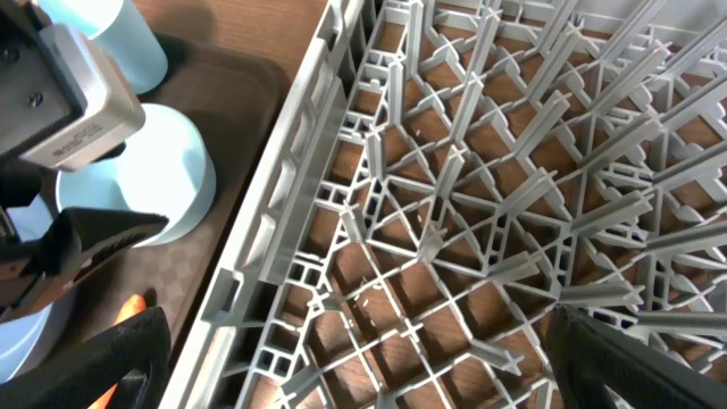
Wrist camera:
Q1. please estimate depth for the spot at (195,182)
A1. ~0.32 metres

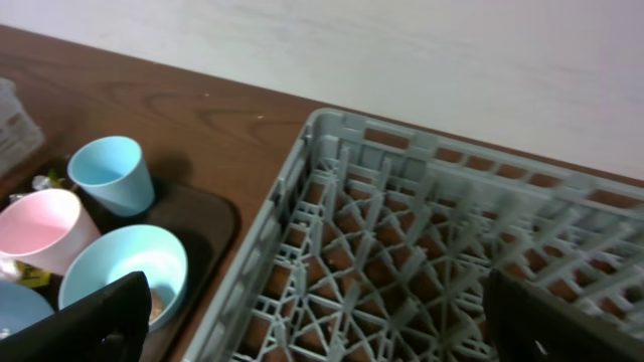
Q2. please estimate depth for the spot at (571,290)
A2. ~0.38 metres

